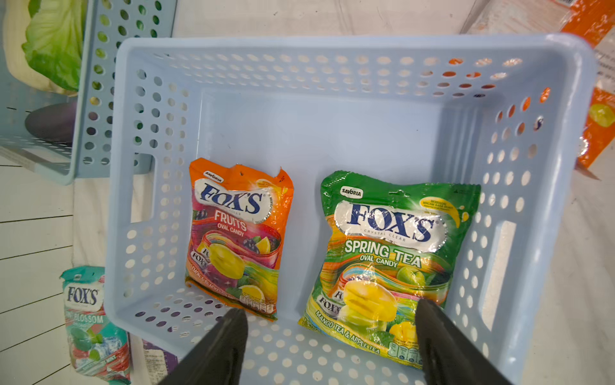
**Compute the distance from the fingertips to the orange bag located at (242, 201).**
5.7 inches

